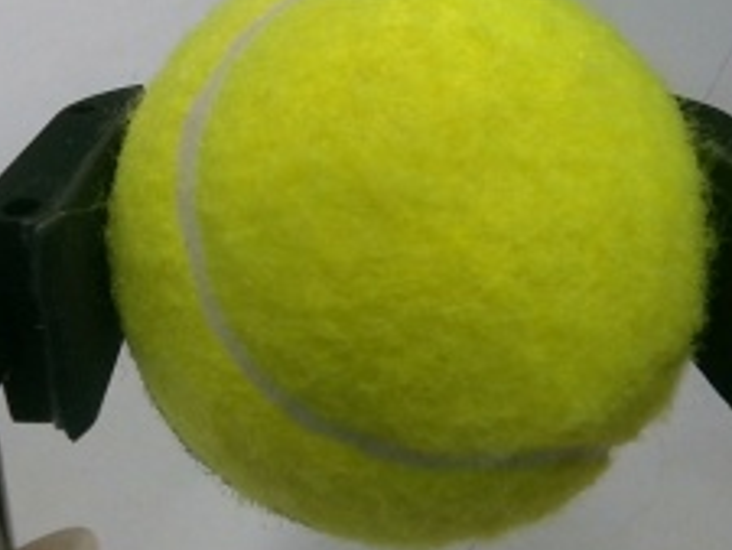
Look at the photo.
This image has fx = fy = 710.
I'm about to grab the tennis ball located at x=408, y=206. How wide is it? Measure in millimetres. 50 millimetres
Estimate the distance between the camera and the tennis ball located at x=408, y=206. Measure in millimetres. 49 millimetres
